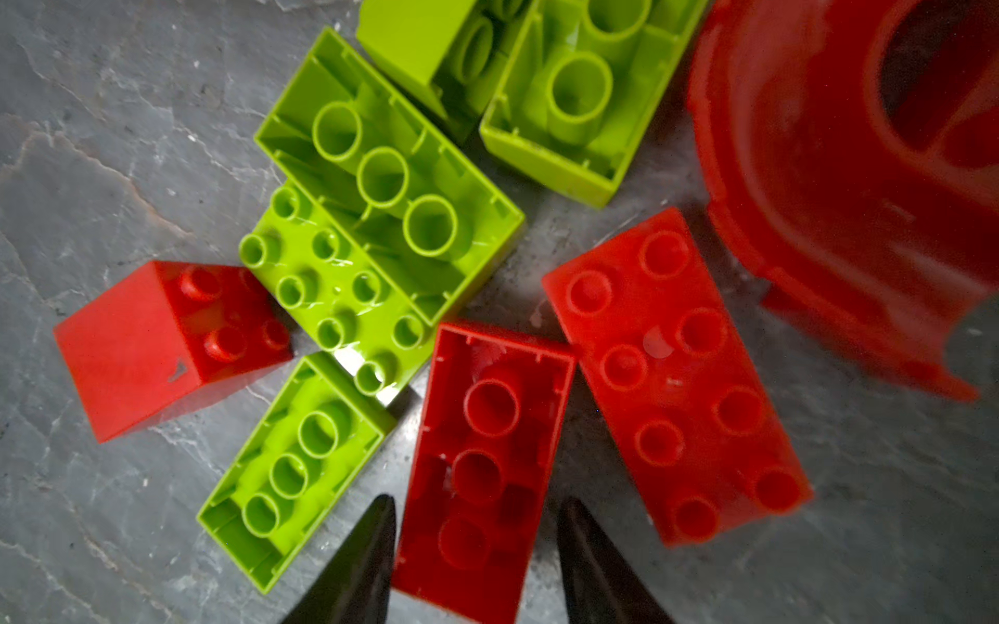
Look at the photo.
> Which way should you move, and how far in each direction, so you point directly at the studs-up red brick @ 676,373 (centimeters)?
The offset is 4.2 cm right and 4.3 cm up.
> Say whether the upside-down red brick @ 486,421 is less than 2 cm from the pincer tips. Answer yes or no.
No.
